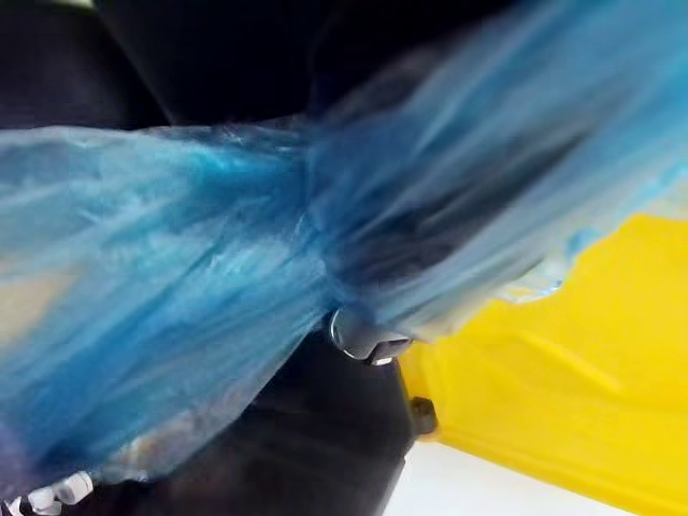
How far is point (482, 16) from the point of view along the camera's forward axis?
67 mm

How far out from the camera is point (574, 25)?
0.070 metres

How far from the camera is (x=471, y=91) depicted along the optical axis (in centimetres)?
7.4

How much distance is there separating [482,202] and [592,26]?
0.043 m

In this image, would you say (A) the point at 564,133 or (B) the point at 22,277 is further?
(A) the point at 564,133

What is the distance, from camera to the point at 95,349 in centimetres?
6.6

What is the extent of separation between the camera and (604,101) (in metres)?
0.080

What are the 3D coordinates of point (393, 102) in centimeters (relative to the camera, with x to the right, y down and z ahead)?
(0.9, -3.6, 7.1)

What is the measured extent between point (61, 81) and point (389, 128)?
3.58 inches

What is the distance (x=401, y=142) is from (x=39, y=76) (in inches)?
3.79

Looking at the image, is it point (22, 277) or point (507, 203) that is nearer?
point (22, 277)

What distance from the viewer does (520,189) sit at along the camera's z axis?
8.7 centimetres

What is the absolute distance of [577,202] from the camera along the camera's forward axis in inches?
3.74

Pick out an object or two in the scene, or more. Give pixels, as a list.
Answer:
- bag [215,269]

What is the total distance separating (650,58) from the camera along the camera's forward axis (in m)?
0.074

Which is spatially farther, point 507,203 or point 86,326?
point 507,203

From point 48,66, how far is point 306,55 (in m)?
0.070

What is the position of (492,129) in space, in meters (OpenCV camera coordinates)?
(0.034, -0.034, 0.080)
